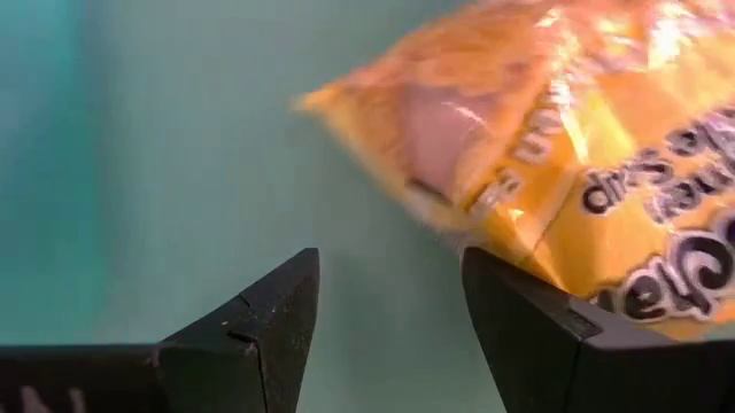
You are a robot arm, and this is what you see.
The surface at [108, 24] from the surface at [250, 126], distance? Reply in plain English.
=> About 8.5 cm, straight-line.
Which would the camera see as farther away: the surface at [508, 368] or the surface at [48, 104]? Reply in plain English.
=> The surface at [48, 104] is deeper.
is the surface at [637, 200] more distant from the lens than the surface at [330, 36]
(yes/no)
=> No.
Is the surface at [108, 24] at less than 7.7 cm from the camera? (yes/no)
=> No.
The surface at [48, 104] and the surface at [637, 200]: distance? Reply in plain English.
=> The distance is about 21.2 cm.
